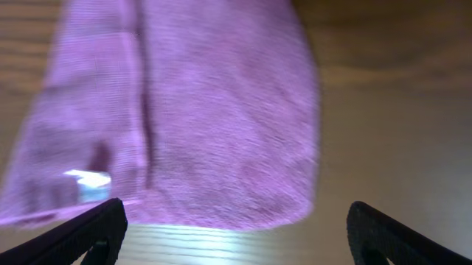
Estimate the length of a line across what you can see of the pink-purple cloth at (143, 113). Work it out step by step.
True size ≈ 23.3 cm
Edges: (31, 112), (317, 115)
Apparent size = √((317 - 31)² + (115 - 112)²) = 286 px
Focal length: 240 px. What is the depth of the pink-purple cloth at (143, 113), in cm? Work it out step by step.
Distance from the camera = focal length × true size / apparent size = 240 × 23.3 / 286 = 19.6 cm
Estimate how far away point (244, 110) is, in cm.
19.6
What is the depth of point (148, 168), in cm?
20.4
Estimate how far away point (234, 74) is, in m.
0.190
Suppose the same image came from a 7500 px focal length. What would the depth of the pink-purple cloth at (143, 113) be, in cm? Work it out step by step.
Distance from the camera = focal length × true size / apparent size = 7500 × 23.3 / 286 = 611.0 cm
